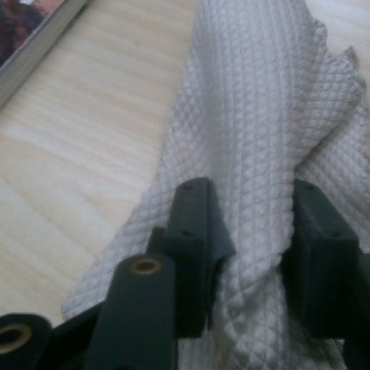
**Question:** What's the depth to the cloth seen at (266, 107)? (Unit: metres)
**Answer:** 0.095

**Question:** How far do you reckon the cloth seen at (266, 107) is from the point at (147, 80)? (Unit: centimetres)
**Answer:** 6.9

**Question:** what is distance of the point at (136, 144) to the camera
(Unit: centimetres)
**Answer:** 13.8

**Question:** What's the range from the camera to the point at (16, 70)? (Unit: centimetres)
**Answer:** 15.1

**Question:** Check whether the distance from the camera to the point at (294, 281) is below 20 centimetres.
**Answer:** Yes

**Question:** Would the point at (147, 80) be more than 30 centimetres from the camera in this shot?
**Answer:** No

